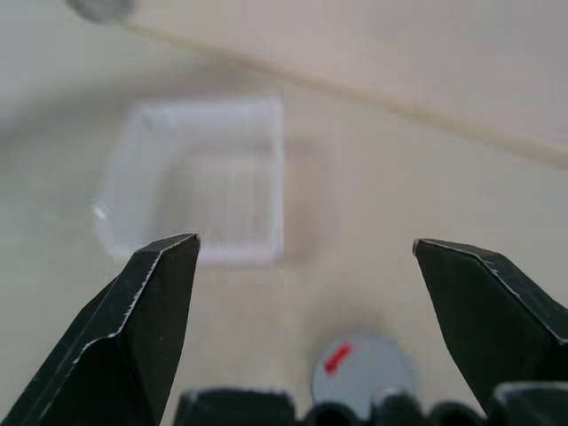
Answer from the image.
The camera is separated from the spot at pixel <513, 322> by 65 mm.
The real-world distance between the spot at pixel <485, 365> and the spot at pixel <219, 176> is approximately 215 mm.
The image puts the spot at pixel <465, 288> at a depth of 79 mm.
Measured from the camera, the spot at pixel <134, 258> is 74 mm away.
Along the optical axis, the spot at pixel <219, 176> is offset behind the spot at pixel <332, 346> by 73 mm.
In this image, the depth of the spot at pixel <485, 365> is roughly 73 mm.
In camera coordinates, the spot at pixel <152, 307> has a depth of 68 mm.
